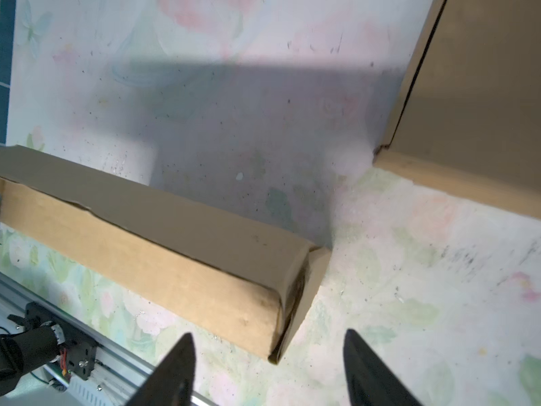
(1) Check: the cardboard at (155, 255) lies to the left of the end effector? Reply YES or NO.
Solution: YES
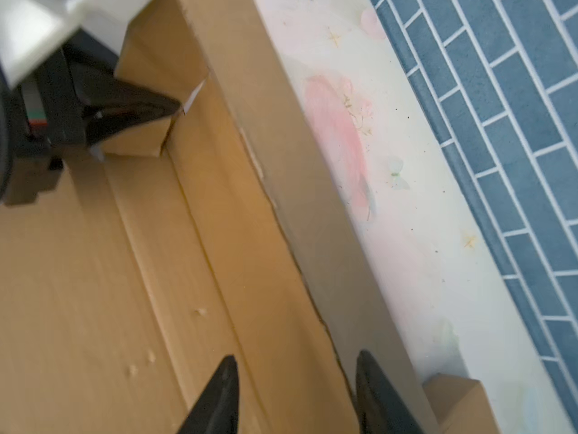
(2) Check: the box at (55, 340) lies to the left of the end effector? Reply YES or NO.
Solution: YES
